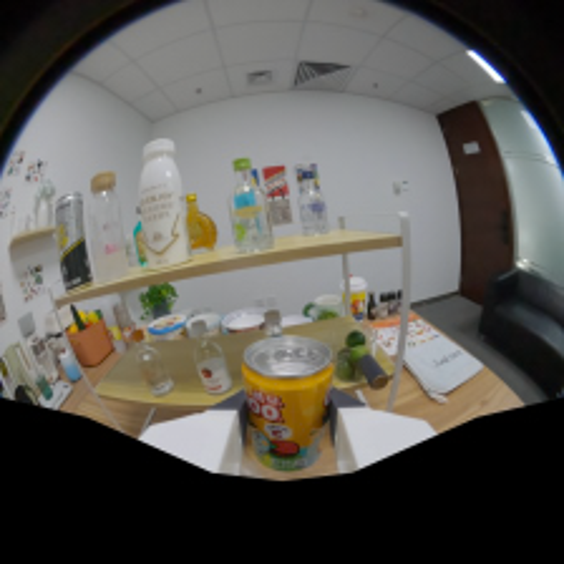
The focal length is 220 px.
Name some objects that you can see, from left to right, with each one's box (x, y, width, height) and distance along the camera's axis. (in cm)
small clear glass bottle: [91, 171, 37, 111]; 19.8 cm
small clear glass bottle: [131, 330, 43, 65]; 23.2 cm
white plastic bottle: [138, 138, 51, 131]; 18.1 cm
green potted plant: [138, 282, 41, 38]; 131.4 cm
yellow glass bottle: [186, 194, 31, 58]; 30.4 cm
small clear glass bottle: [191, 320, 41, 75]; 23.6 cm
small clear glass bottle: [229, 159, 45, 95]; 19.2 cm
clear bottle green cap: [234, 159, 18, 12]; 19.0 cm
small clear glass bottle: [300, 169, 30, 68]; 29.7 cm

